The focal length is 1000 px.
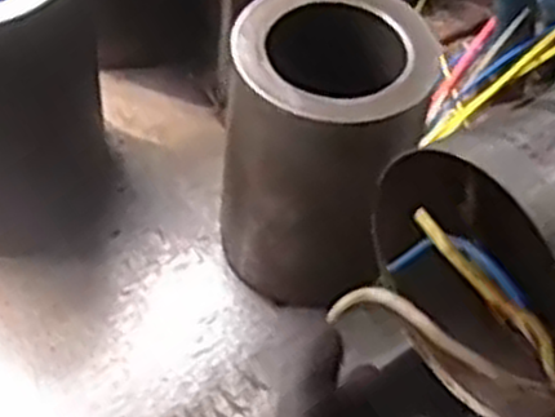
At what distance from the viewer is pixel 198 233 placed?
530mm

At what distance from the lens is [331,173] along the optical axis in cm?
42.0

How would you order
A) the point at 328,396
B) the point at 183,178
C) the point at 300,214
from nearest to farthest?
the point at 328,396 → the point at 300,214 → the point at 183,178

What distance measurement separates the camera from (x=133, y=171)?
0.546 metres

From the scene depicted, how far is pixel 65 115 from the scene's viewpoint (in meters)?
0.503

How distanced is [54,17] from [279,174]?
0.140 metres

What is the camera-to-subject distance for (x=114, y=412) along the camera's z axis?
18.10 inches

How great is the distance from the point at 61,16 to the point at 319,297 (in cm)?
18.6

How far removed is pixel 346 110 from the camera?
0.401 metres

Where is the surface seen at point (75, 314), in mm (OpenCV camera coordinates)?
(-101, 53, 492)

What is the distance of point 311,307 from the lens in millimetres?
500

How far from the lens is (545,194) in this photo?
0.277m

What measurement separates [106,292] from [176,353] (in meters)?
0.050

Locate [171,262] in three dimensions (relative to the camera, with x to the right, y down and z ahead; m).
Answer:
(-0.055, 0.028, 0.512)

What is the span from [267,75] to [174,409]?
0.533 feet

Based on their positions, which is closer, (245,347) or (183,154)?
(245,347)

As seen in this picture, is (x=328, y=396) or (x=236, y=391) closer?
(x=328, y=396)

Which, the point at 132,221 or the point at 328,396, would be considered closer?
the point at 328,396

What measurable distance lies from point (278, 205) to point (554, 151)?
0.579 ft

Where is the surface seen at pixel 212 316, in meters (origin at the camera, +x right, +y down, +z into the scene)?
(-0.033, 0.054, 0.496)

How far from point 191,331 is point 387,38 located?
0.169 meters

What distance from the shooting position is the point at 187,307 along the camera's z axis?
0.498m

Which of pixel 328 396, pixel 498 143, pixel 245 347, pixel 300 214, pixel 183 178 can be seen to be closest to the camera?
pixel 498 143
